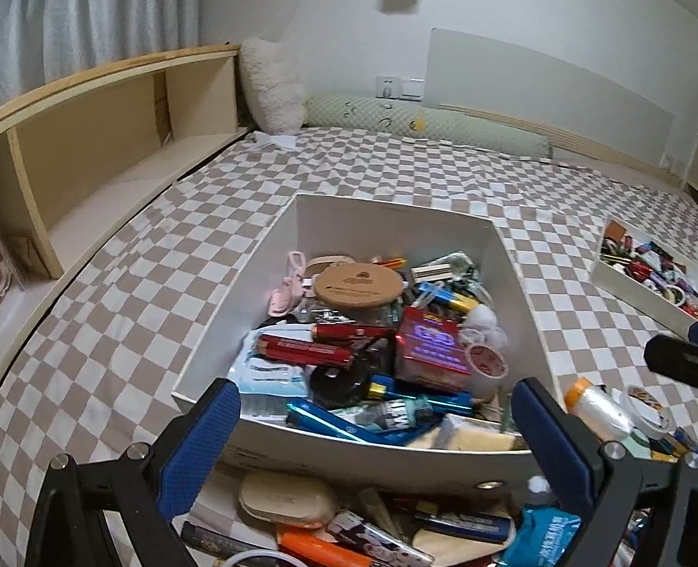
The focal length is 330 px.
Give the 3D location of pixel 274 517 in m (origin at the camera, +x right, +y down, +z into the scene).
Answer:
(-0.057, 0.167, 0.186)

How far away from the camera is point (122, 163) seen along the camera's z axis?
699mm

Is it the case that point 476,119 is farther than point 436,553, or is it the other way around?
point 476,119

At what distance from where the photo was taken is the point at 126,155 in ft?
2.327

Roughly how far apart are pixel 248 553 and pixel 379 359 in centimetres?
19.6

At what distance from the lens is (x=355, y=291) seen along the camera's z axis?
0.331 metres

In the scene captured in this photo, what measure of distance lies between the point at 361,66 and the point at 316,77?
0.170 metres

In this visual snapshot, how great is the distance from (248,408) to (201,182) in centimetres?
58.5

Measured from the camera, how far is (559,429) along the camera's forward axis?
0.072m

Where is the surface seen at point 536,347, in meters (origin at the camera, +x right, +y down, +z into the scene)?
(0.154, 0.053, 0.234)

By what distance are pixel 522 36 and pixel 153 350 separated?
135.7 centimetres

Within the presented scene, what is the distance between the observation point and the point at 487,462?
165 millimetres

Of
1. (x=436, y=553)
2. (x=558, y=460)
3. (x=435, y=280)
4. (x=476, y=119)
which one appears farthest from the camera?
(x=476, y=119)

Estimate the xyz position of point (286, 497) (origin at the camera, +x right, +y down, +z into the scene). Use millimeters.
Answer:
(-47, 152, 195)

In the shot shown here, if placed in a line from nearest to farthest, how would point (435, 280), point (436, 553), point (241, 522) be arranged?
point (436, 553), point (241, 522), point (435, 280)

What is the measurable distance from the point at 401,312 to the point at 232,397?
0.238 m

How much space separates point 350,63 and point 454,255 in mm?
965

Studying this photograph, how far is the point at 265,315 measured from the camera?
0.349 metres

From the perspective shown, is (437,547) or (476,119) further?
(476,119)

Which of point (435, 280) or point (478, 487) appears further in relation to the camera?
point (435, 280)

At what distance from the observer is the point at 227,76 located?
0.758m

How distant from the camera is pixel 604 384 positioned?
304 mm

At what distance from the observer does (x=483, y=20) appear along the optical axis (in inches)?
31.21
